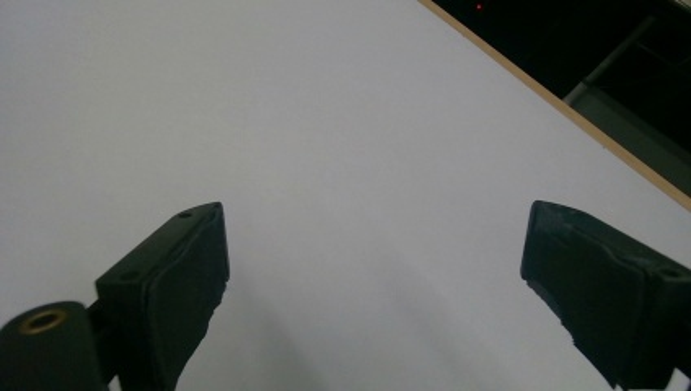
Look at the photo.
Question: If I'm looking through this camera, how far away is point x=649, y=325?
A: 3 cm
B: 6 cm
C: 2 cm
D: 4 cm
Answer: B

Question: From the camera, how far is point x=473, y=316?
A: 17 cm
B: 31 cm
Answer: A

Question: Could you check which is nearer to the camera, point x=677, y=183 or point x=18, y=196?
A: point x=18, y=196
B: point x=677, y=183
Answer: A

